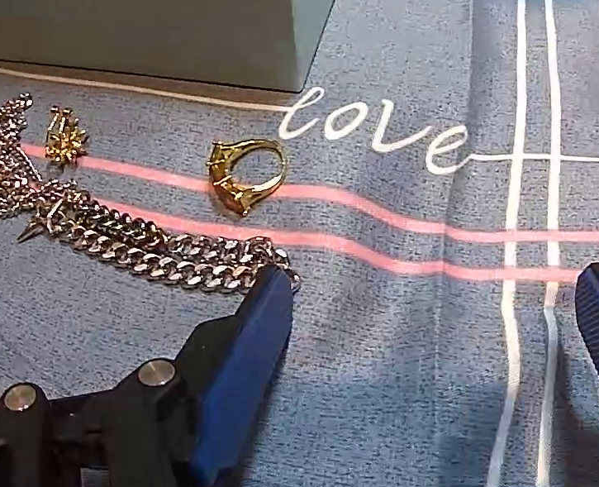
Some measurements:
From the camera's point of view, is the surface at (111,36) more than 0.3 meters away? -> No.
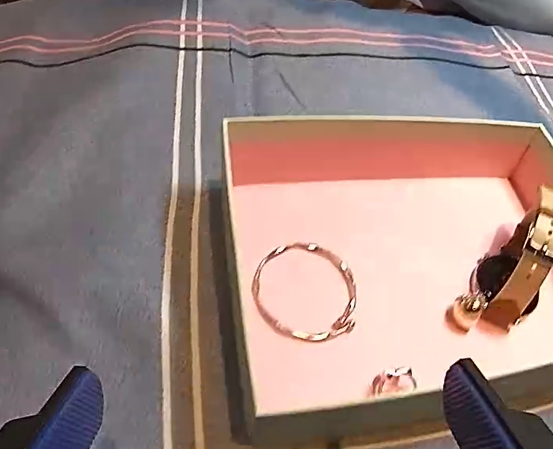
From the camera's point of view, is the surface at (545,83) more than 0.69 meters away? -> No.
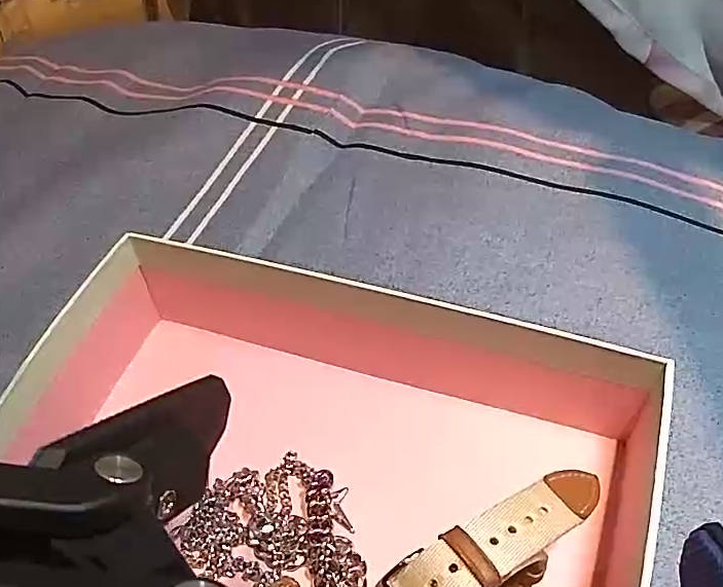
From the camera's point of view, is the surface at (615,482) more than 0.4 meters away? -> No.
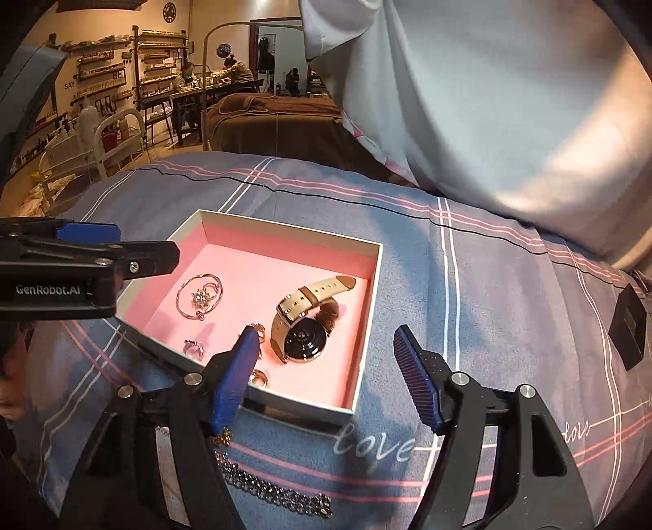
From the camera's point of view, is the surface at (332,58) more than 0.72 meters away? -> No.
